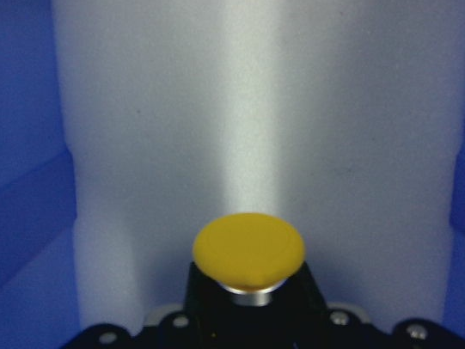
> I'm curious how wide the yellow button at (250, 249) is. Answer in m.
Something like 0.041 metres.
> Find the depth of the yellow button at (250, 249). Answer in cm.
It's roughly 14.5 centimetres from the lens.
